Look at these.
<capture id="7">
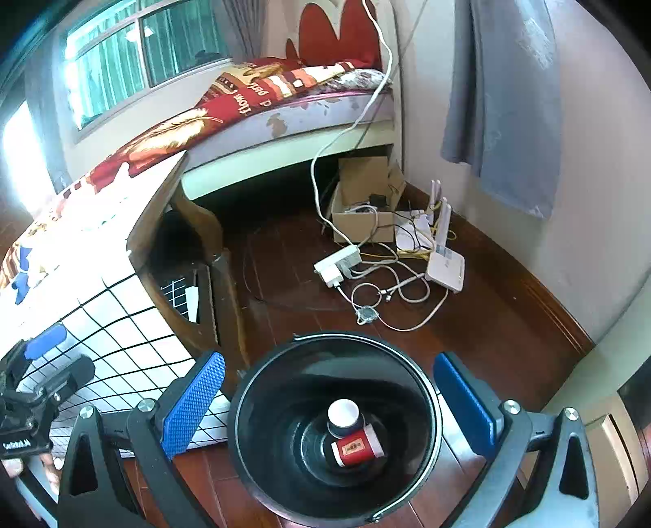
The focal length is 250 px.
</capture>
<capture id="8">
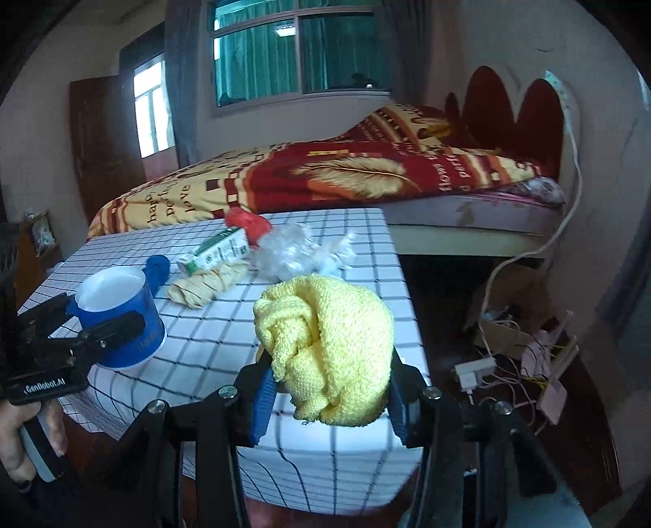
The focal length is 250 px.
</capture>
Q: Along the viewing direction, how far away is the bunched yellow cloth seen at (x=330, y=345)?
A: around 0.085 m
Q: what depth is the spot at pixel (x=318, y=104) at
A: around 1.642 m
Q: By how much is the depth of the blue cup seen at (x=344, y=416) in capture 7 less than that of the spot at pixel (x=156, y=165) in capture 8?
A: 1.688 m
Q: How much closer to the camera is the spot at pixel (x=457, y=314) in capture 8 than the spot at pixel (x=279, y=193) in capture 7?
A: 0.196 m
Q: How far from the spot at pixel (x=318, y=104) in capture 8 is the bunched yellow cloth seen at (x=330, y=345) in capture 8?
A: around 2.119 m
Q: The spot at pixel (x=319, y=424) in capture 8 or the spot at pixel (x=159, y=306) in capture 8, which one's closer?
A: the spot at pixel (x=319, y=424) in capture 8
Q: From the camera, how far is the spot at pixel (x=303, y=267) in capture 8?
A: around 0.328 m
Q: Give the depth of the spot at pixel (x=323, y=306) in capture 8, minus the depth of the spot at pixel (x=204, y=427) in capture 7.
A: -0.216 m
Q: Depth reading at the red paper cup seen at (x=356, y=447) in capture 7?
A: around 0.343 m
